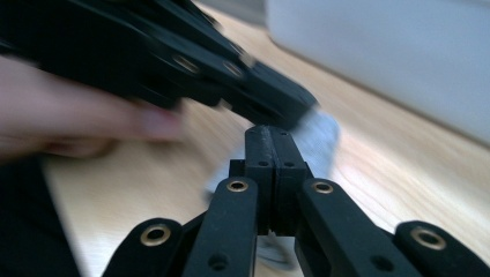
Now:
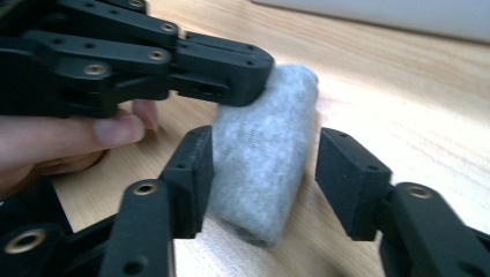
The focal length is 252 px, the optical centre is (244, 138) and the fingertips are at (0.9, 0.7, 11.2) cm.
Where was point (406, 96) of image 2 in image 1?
[403, 162]
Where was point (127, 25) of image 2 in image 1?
[203, 35]
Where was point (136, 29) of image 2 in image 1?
[210, 41]
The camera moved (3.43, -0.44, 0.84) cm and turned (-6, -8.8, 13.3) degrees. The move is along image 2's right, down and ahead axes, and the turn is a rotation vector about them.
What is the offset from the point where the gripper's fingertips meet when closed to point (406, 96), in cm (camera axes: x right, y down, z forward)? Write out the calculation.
Same point in image 1: (403, 162)
Lens distortion: small
With the camera's turn undone = (403, 162) rotated by (6, 8.8, -13.3) degrees = (462, 90)
Disparity in x = 462 - 406 = 56 px
Pixels from centre = 462 - 244 = 218 px
Depth = (focal length × move right - pixels from centre × move ahead) / disparity = (252 × 3.43 - 218 × 0.84) / 56 = (864.36 - 183.12) / 56 = 681.24 / 56 = 12.2 cm
Right of the camera = (x - centre x) × depth / focal length = (406 - 244) × 12.2 / 252 = 7.8 cm
Down from the camera = (y - centre y) × depth / focal length = (96 - 138) × 12.2 / 252 = -2.0 cm
From the fingertips = (right, down, depth) - fingertips = (7.8, -2.0, 12.2) - (0.9, 0.7, 11.2) = (6.9, -2.7, 1.0) cm
Would the fingertips close on that exact spot? no
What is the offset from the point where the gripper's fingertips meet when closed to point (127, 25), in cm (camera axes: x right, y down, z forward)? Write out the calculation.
Same point in image 1: (203, 35)
Lens distortion: small
With the camera's turn undone = (203, 35) rotated by (6, 8.8, -13.3) degrees = (215, 14)
Disparity in x = 215 - 127 = 88 px
Pixels from centre = 215 - 244 = -29 px
Depth = (focal length × move right - pixels from centre × move ahead) / disparity = (252 × 3.43 - (-29) × 0.84) / 88 = (864.36 - (-24.36)) / 88 = 888.72 / 88 = 10.1 cm
Right of the camera = (x - centre x) × depth / focal length = (127 - 244) × 10.1 / 252 = -4.7 cm
Down from the camera = (y - centre y) × depth / focal length = (25 - 138) × 10.1 / 252 = -4.5 cm
From the fingertips = (right, down, depth) - fingertips = (-4.7, -4.5, 10.1) - (0.9, 0.7, 11.2) = (-5.6, -5.2, -1.1) cm
Would the fingertips close on that exact spot? no
